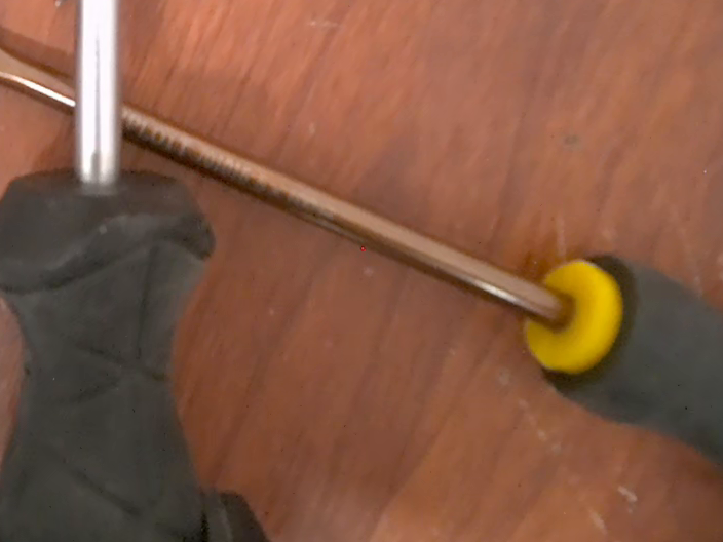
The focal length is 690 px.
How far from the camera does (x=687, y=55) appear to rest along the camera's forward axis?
0.117 metres

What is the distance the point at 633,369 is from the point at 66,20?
8.4 centimetres

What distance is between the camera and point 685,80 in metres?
0.118

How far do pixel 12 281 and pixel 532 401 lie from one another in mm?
81

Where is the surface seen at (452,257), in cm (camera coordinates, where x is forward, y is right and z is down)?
(10.6, 1.1, -0.2)

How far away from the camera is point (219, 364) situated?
0.105 m

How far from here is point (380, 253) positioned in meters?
0.105

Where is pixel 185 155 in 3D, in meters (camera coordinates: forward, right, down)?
(0.091, -0.023, -0.014)

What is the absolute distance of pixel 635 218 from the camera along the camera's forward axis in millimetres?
121

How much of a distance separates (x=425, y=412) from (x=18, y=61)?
0.253 feet

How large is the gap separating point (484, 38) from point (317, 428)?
58 millimetres

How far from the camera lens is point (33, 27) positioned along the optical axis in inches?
3.31

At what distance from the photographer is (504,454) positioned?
4.84 inches

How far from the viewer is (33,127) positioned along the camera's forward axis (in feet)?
0.288

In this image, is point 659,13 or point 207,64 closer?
point 207,64

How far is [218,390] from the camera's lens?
106 millimetres

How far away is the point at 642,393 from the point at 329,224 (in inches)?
1.67

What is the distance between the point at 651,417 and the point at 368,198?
0.042 metres

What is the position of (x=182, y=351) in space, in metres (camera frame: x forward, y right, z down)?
(0.103, -0.026, 0.011)
